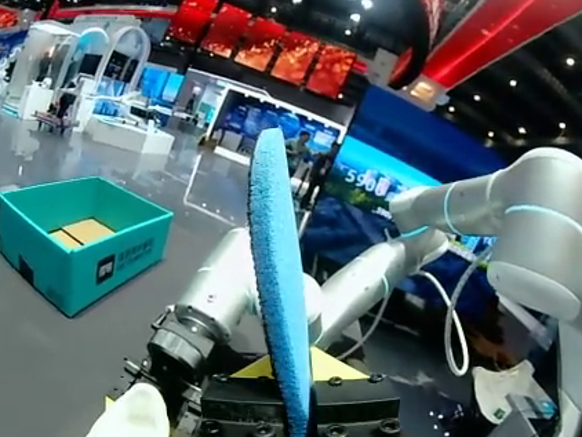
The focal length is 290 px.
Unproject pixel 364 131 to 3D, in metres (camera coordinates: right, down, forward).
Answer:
(0.526, -0.641, 2.021)

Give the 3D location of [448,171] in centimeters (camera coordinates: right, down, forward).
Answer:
(118.8, -37.9, 197.4)

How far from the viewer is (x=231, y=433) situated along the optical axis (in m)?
0.065

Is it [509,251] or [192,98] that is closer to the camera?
[509,251]

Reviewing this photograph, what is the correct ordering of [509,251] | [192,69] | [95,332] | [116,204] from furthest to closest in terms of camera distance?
[192,69] > [116,204] > [95,332] > [509,251]

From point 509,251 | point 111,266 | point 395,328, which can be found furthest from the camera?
point 395,328

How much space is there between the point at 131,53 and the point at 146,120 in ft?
5.063

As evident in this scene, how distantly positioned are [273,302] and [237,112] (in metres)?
7.142

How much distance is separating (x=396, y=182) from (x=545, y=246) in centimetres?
189.4

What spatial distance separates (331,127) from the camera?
642.2cm

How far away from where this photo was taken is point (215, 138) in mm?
6704

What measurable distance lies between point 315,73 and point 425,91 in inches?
103.39

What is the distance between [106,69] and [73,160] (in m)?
2.589

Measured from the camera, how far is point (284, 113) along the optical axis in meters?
6.575

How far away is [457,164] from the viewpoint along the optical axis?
196.7cm

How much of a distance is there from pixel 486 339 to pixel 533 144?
17.696 ft

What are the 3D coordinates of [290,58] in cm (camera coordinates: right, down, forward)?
(-8.1, -387.5, 632.0)

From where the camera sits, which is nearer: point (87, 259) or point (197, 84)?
point (87, 259)

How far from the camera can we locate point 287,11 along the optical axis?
19.131ft

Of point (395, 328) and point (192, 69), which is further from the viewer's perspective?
point (192, 69)

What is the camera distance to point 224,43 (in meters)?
6.138

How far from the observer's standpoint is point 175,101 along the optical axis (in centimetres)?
634.1

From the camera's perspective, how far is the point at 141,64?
4.751 m
